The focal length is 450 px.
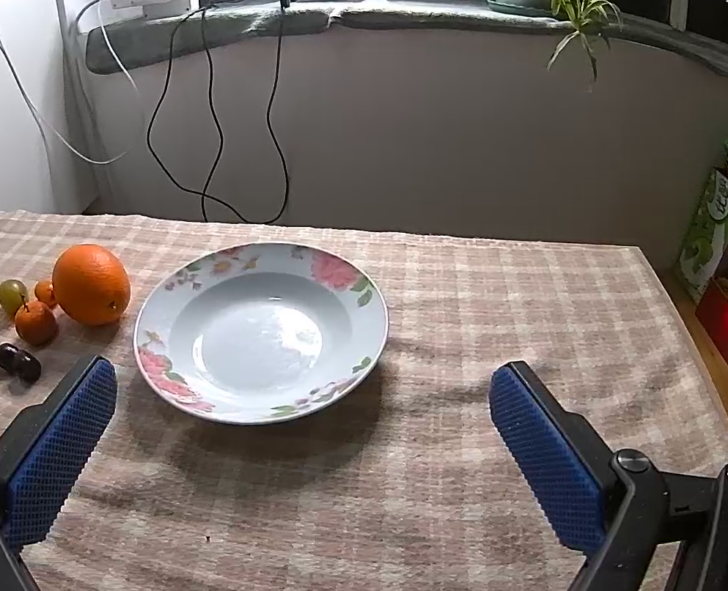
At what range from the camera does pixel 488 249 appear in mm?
438

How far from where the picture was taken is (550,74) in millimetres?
586

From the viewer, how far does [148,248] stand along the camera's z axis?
1.388 feet

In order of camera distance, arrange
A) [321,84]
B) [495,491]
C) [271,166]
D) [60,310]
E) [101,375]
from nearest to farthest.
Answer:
[101,375], [495,491], [60,310], [321,84], [271,166]

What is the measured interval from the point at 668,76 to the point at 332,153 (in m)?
0.597

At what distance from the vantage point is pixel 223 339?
12.94 inches

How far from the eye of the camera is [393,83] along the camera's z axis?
0.611 m

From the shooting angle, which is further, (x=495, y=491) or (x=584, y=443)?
(x=495, y=491)

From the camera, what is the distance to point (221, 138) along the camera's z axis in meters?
0.662

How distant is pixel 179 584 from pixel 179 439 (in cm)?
9.9

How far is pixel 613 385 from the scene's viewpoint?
308 mm

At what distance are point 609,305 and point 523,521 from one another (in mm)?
228

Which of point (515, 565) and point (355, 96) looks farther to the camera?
point (355, 96)

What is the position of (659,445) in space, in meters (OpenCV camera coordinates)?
(0.213, 0.113, 0.260)

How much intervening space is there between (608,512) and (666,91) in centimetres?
78.9

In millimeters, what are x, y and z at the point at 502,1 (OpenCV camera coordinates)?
(241, -455, 588)

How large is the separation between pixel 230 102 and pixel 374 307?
470 mm

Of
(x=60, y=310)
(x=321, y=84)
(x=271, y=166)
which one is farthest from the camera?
(x=271, y=166)

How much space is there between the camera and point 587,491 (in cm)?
7.0

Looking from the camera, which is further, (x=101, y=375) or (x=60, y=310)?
(x=60, y=310)

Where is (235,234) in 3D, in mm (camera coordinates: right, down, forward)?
(-131, -62, 448)

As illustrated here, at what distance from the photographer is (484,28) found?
0.552 metres

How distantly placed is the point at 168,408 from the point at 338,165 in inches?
20.18
